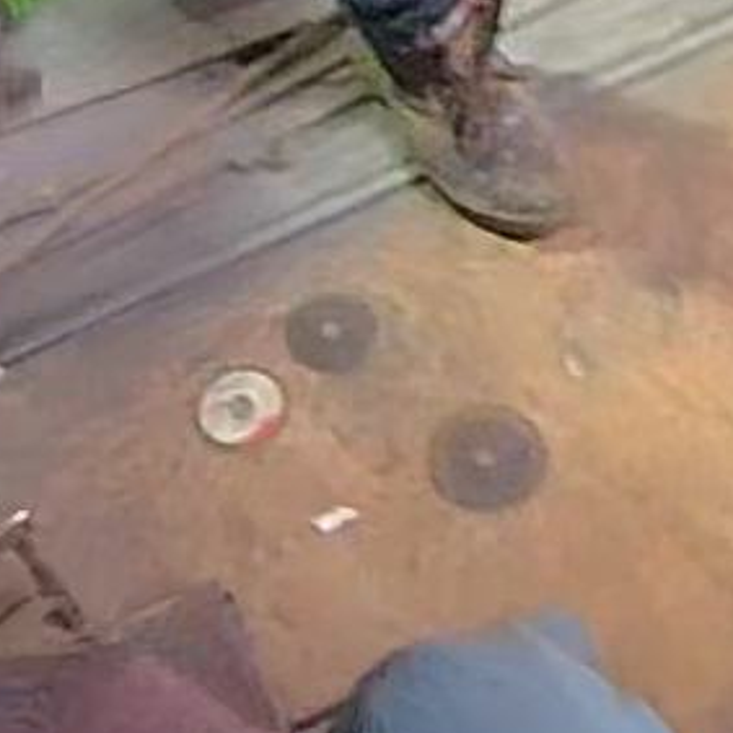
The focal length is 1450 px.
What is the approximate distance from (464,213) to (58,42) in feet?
1.589

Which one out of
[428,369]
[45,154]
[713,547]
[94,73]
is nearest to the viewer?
[713,547]

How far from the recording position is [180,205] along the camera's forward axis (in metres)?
1.357

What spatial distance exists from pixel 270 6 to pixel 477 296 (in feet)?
1.560

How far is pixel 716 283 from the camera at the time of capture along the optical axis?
1257 mm

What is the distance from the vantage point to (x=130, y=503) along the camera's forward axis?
46.88 inches

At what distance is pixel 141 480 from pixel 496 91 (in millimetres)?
459

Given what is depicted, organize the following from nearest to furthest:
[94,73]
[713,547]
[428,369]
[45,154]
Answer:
[713,547]
[428,369]
[45,154]
[94,73]

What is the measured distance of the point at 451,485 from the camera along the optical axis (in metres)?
1.180

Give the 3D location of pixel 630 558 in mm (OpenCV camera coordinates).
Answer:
(202, 145, 1119)

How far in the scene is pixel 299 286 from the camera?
4.264 feet

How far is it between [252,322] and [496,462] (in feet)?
0.838

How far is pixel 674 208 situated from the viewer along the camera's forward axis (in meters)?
1.315

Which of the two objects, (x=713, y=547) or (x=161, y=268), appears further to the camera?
(x=161, y=268)

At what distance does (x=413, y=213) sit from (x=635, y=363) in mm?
257

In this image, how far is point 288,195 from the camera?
1359 mm

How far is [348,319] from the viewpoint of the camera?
4.187 feet

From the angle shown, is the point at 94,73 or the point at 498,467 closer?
the point at 498,467

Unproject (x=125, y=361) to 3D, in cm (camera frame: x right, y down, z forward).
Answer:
(-21.0, -0.6, 127.7)

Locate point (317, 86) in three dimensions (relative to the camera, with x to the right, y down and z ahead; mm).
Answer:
(-49, -277, 1416)

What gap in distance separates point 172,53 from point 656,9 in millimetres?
517

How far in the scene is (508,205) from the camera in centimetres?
130.3
